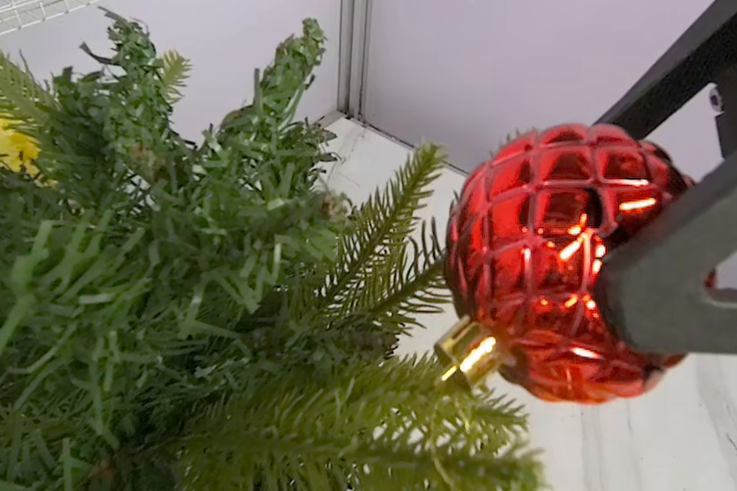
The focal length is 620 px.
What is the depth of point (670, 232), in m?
0.111
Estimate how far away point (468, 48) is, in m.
0.795
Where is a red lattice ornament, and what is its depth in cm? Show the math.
Pixel: (578, 184)
Opposite edges: (559, 400), (571, 125)
Apparent span = √((571 − 559)² + (400 − 125)²) = 275 px
Real span ≈ 5.5 cm
Depth = focal length × real span / apparent span = 620 × 5.5 / 275 = 12.4 cm
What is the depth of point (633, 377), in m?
0.127
